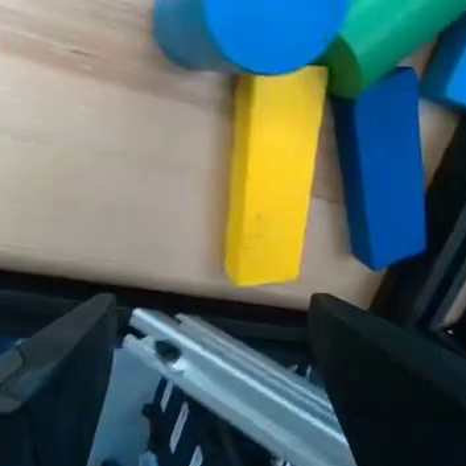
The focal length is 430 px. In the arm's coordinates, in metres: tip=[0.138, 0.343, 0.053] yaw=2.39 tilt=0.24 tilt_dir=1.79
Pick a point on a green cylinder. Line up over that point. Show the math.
Green cylinder: pixel (404, 33)
Going straight down, the gripper lands at: (176, 213)
Gap right in the picture ≈ 0.066 m
Gap up in the picture ≈ 0.061 m
Picture right, in the arm's axes = (cos(yaw), sin(yaw)) = (cos(2.39), sin(2.39)) = (-0.731, 0.683)
Picture up, in the arm's axes = (-sin(yaw), cos(yaw)) = (-0.683, -0.731)
Move = gap right × picture right + gap up × picture up = 0.066 × (-0.731, 0.683) + 0.061 × (-0.683, -0.731) = (-0.090, 0.000) m
Goal = tip + move = (0.138, 0.343) + (-0.090, 0.000) = (0.048, 0.343) m
Distance to move = √((-0.090)² + 0.000²) = 0.090 m
Lined up before moving (within 0.02 m)? 0.090 ≥ 0.02, so no
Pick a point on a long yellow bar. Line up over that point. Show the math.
Long yellow bar: pixel (272, 173)
Going straight down, the gripper lands at: (176, 213)
Gap right in the picture ≈ 0.032 m
Gap up in the picture ≈ 0.017 m
Picture right, in the arm's axes = (cos(yaw), sin(yaw)) = (cos(2.39), sin(2.39)) = (-0.731, 0.683)
Picture up, in the arm's axes = (-sin(yaw), cos(yaw)) = (-0.683, -0.731)
Move = gap right × picture right + gap up × picture up = 0.032 × (-0.731, 0.683) + 0.017 × (-0.683, -0.731) = (-0.035, 0.009) m
Goal = tip + move = (0.138, 0.343) + (-0.035, 0.009) = (0.103, 0.352) m
Distance to move = √((-0.035)² + 0.009²) = 0.036 m
Lined up before moving (within 0.02 m)? 0.036 ≥ 0.02, so no
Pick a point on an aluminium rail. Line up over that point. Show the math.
Aluminium rail: pixel (219, 384)
Going straight down, the gripper lands at: (176, 213)
Gap right in the picture ≈ 0.006 m
Gap up in the picture ≈ -0.045 m
Picture right, in the arm's axes = (cos(yaw), sin(yaw)) = (cos(2.39), sin(2.39)) = (-0.731, 0.683)
Picture up, in the arm's axes = (-sin(yaw), cos(yaw)) = (-0.683, -0.731)
Move = gap right × picture right + gap up × picture up = 0.006 × (-0.731, 0.683) + (-0.045) × (-0.683, -0.731) = (0.026, 0.037) m
Goal = tip + move = (0.138, 0.343) + (0.026, 0.037) = (0.164, 0.380) m
Distance to move = √(0.026² + 0.037²) = 0.045 m
Lined up before moving (within 0.02 m)? 0.045 ≥ 0.02, so no
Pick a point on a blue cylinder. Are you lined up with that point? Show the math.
Blue cylinder: pixel (252, 31)
Going straight down, the gripper lands at: (176, 213)
Gap right in the picture ≈ 0.006 m
Gap up in the picture ≈ 0.064 m
Picture right, in the arm's axes = (cos(yaw), sin(yaw)) = (cos(2.39), sin(2.39)) = (-0.731, 0.683)
Picture up, in the arm's axes = (-sin(yaw), cos(yaw)) = (-0.683, -0.731)
Move = gap right × picture right + gap up × picture up = 0.006 × (-0.731, 0.683) + 0.064 × (-0.683, -0.731) = (-0.048, -0.043) m
Goal = tip + move = (0.138, 0.343) + (-0.048, -0.043) = (0.090, 0.300) m
Distance to move = √((-0.048)² + (-0.043)²) = 0.064 m
Lined up (within 0.02 m)? 0.064 ≥ 0.02, so no
